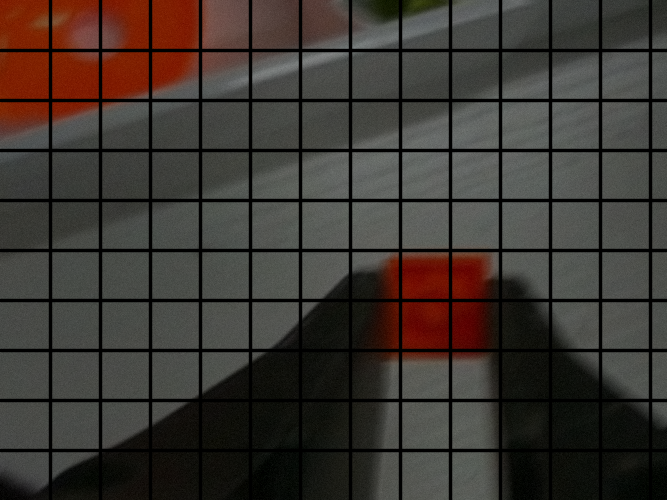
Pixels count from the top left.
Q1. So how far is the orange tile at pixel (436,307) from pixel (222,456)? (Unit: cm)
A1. 6.9

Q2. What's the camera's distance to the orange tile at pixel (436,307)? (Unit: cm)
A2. 14.7

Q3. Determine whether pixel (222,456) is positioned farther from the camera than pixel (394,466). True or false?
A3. False.

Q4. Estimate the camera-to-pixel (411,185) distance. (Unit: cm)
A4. 23.4

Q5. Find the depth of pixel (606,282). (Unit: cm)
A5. 23.4

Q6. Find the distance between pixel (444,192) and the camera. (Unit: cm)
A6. 23.5

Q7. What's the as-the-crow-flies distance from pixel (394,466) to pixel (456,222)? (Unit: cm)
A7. 5.9

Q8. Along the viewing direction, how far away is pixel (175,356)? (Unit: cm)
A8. 22.6

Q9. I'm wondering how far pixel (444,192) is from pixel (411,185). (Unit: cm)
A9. 0.8

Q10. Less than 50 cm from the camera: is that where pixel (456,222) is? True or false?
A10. True.

